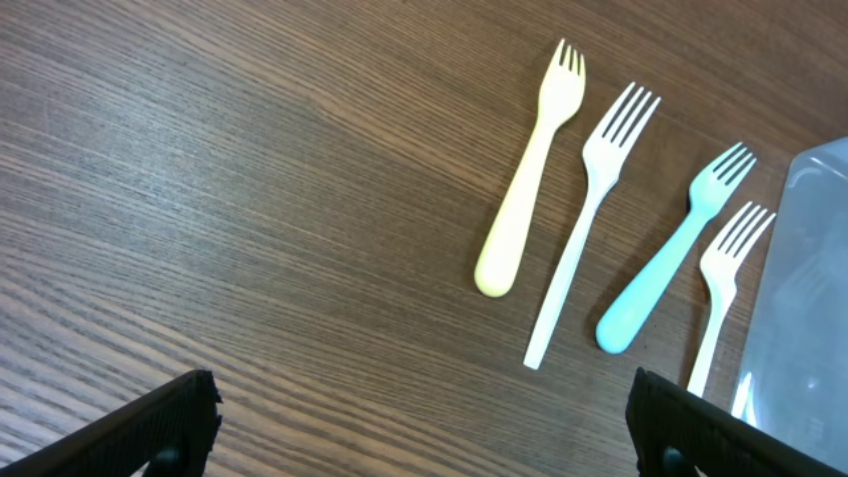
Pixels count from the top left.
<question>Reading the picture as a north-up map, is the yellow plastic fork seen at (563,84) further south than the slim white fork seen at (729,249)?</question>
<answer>no</answer>
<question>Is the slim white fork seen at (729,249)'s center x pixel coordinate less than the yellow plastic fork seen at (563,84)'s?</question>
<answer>no</answer>
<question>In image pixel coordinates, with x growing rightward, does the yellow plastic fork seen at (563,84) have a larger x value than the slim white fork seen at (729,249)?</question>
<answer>no</answer>
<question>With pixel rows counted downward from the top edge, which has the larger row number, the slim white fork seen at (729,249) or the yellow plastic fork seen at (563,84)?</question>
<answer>the slim white fork</answer>
